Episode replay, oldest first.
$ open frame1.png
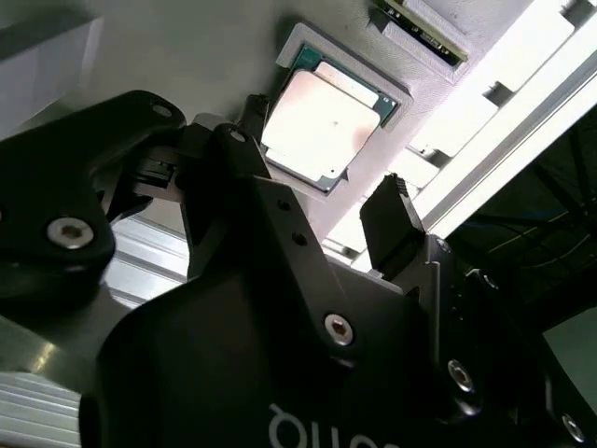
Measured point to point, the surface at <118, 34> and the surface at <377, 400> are 16.4 centimeters apart.
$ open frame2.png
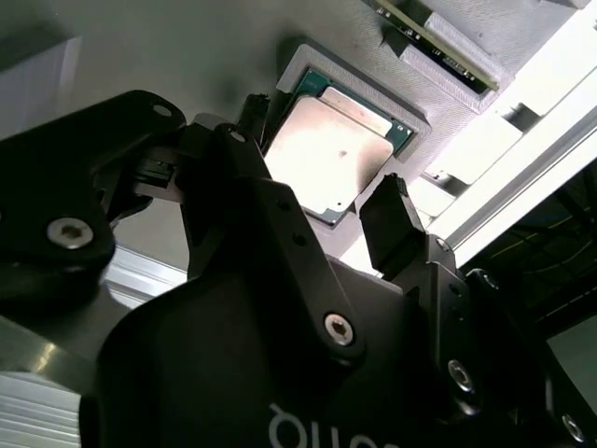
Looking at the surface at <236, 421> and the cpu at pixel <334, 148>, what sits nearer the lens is the surface at <236, 421>.
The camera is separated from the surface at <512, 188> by 17.7 centimeters.
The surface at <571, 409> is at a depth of 8.8 centimeters.
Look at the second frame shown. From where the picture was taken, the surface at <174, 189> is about 10.6 centimeters away.
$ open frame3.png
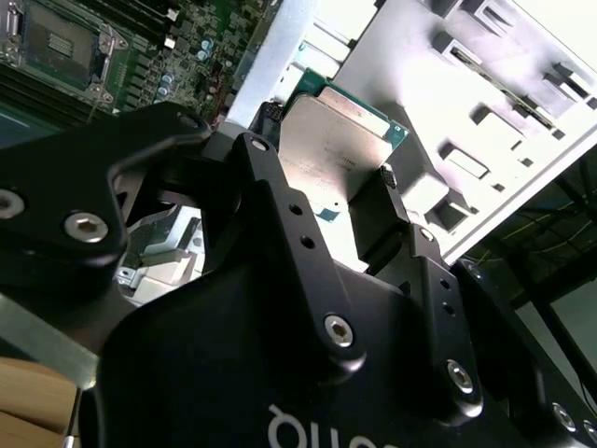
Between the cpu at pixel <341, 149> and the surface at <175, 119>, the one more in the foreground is the surface at <175, 119>.
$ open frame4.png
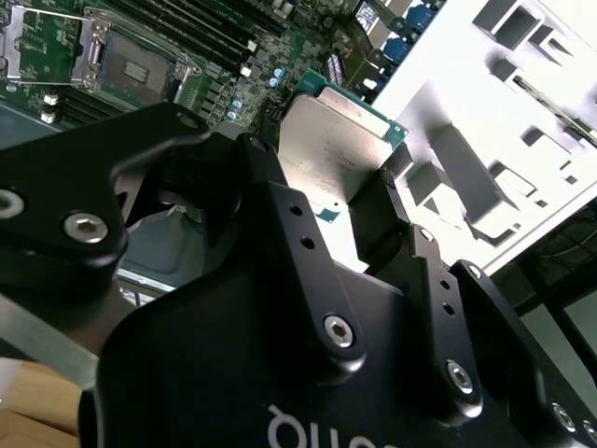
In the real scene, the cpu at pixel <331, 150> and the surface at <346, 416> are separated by 10.3 centimeters, point to point.
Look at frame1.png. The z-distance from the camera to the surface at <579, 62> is 16.2 centimeters.
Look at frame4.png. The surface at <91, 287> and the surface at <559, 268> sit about 202.2 centimeters from each other.
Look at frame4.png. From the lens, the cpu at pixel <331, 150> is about 14.6 centimeters away.
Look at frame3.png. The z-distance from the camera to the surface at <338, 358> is 6.3 centimeters.
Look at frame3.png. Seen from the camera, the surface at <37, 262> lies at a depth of 5.8 centimeters.
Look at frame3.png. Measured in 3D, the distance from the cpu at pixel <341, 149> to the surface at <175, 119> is 6.6 centimeters.
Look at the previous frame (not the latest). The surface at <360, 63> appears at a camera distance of 34.4 centimeters.
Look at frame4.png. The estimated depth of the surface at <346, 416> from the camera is 6.4 centimeters.
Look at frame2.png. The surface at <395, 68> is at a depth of 13.6 centimeters.
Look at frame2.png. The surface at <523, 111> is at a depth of 15.2 centimeters.
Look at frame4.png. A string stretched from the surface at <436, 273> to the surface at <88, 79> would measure 35.4 centimeters.
